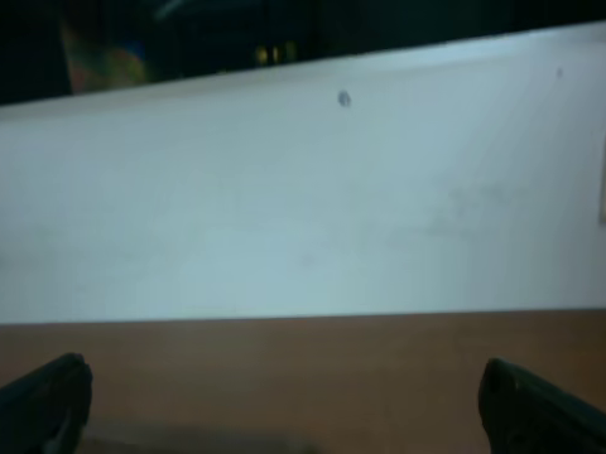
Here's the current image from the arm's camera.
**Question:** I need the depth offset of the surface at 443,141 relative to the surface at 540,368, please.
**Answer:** About 0.095 metres.

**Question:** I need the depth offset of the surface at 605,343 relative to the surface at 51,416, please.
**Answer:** About 0.464 metres.

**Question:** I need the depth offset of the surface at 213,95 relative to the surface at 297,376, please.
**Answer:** About 0.084 metres.

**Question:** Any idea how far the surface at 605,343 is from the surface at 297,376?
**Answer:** About 0.398 metres.

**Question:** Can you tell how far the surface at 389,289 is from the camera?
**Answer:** About 0.664 metres.

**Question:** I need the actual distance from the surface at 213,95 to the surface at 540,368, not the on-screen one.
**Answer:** About 0.569 metres.

